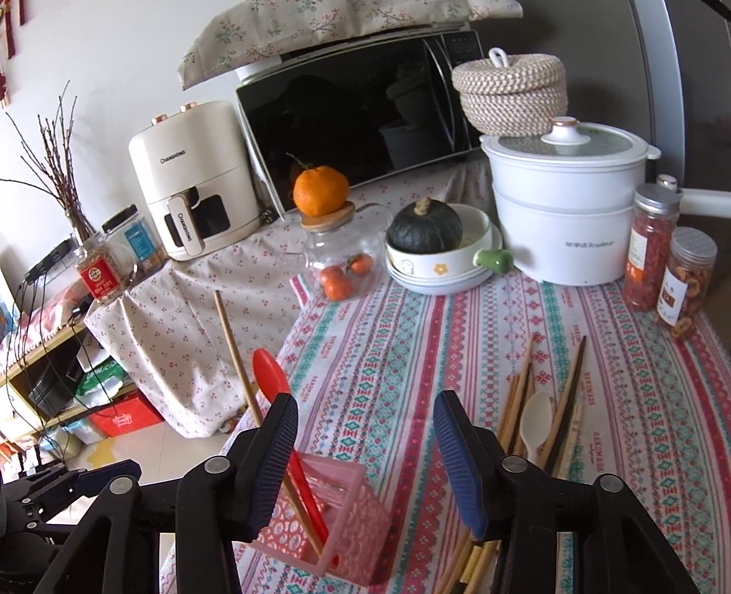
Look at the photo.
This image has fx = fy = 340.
Assuming the squash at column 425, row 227 stays put, should the red spoon at column 270, row 376 be carried down or up in the picture to reach it?
Options: down | up

up

Which way, closer to the camera or farther from it, must the squash be carried to arrive at the pink utensil holder at column 356, row 518?
Options: farther | closer

closer

How does the squash compare with the red spoon at column 270, row 376 in distance from the camera? Answer closer or farther.
Options: closer | farther

farther

How do I get the red spoon at column 270, row 376 to the location of the white spoon at column 537, row 419? Answer in camera directions: left/right, up/down, forward/back.
Options: 222 mm left; 61 mm down; 66 mm forward | 222 mm left; 61 mm up; 66 mm forward | 222 mm right; 61 mm down; 66 mm forward | 222 mm right; 61 mm up; 66 mm forward

222 mm right; 61 mm down; 66 mm forward

